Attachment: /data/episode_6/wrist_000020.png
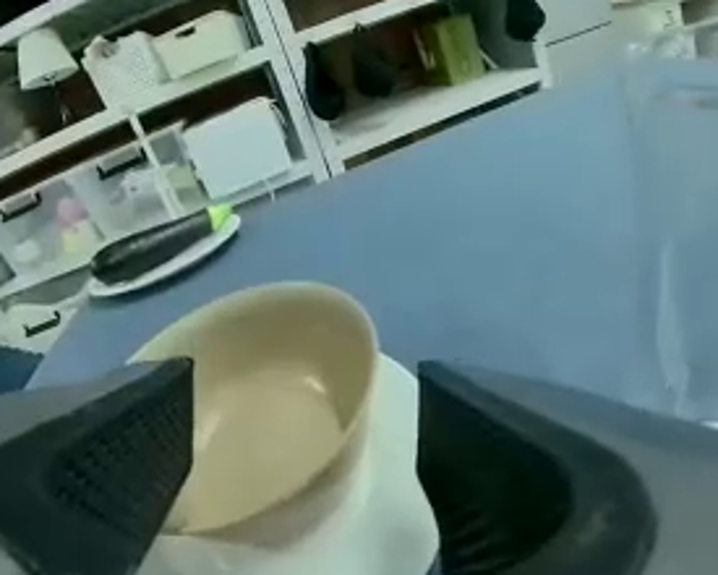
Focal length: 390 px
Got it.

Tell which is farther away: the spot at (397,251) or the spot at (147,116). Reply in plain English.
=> The spot at (147,116), it's more distant.
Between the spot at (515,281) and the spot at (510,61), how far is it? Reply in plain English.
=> Around 1.69 m.
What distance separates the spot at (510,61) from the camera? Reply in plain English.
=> The camera is 1.49 m from the spot at (510,61).
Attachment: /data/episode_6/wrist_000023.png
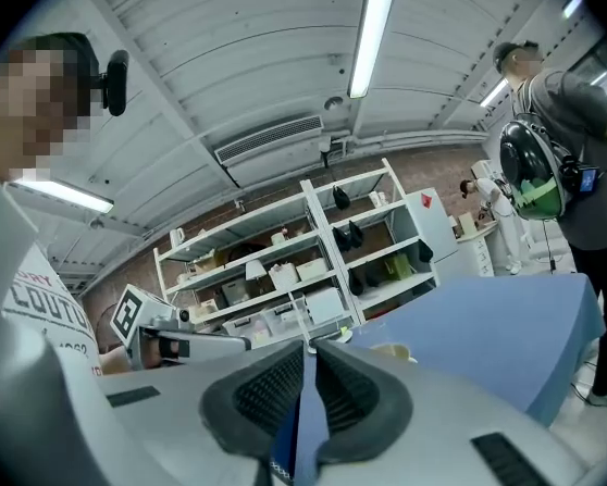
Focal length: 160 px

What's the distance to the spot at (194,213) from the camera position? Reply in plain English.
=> Estimated at 2.22 m.
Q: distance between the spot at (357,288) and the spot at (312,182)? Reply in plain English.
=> Straight line: 1.65 m.
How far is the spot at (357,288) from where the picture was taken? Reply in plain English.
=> I'd say 1.43 m.
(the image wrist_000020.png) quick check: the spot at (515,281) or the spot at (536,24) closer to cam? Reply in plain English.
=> The spot at (515,281) is nearer the lens.
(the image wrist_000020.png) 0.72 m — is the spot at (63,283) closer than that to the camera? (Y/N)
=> N.
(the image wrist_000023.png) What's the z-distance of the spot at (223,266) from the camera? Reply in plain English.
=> Around 1.52 m.
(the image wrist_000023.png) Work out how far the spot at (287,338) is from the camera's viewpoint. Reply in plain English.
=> Roughly 1.36 m from the viewpoint.
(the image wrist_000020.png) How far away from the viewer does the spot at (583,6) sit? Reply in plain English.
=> 1.31 m, roughly.
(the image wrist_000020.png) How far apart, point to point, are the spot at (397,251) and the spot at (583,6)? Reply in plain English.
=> About 1.79 m.
